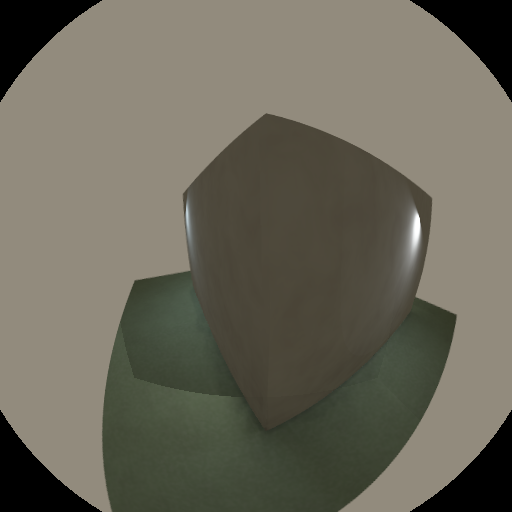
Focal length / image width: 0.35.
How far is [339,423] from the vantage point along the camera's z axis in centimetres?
108.7

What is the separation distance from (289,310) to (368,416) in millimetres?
1774

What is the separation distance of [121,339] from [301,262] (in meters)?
3.182

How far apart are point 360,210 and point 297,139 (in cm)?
52.0

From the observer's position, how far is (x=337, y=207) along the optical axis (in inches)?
28.88

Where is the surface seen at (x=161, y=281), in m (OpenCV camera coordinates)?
(-2.644, 0.714, 4.528)

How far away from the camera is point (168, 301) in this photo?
139.00 inches

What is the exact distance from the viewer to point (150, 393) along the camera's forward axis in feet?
4.643

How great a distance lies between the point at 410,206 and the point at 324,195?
1.402m

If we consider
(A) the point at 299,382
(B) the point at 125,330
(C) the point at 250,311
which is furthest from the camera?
(B) the point at 125,330

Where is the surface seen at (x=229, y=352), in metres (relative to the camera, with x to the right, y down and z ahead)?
(-0.271, 0.987, 1.646)

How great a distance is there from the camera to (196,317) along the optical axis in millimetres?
3032

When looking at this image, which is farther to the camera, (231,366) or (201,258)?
(201,258)

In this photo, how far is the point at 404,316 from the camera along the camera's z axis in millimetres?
2326

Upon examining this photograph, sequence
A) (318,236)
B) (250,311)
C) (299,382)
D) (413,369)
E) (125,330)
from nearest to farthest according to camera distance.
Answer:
(318,236) < (250,311) < (299,382) < (413,369) < (125,330)

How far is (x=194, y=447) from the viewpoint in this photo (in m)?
0.896

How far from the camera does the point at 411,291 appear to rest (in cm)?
208.5

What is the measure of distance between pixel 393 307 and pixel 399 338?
1.057 m

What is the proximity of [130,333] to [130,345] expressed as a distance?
0.335m

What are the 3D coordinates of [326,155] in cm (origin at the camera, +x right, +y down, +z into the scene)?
(29.8, -42.4, 63.8)

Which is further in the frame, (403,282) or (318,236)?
(403,282)

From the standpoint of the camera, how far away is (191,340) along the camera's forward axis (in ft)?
7.996

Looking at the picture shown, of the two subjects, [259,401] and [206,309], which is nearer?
[259,401]
